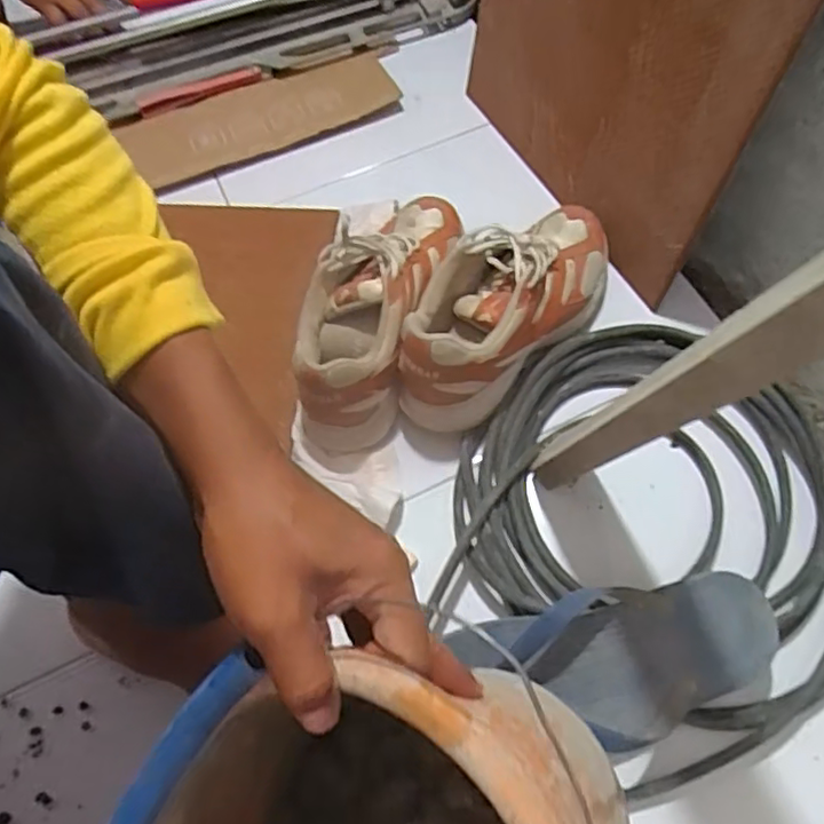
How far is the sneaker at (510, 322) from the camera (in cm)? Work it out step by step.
Edges: (398, 402), (599, 222)
Physical size across the view ~ 25.3 cm
Apparent size = sqrt((599 - 398)**2 + (402 - 222)**2) = 270 px
Focal length ~ 710 px
Depth = focal length * physical size / apparent size = 710 * 25.3 / 270 = 66.5 cm
